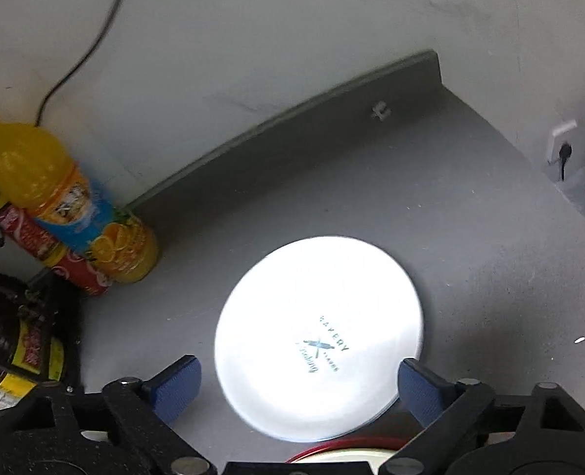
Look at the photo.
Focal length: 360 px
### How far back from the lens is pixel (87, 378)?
37.6 cm.

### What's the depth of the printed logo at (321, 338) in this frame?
Close to 29.1 cm.

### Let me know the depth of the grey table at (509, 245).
The grey table at (509, 245) sits about 27.6 cm away.

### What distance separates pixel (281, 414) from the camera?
Roughly 25.7 cm.

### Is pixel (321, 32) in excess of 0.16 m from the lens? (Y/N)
Y

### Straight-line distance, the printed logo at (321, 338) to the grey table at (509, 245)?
My estimate is 18.4 cm.

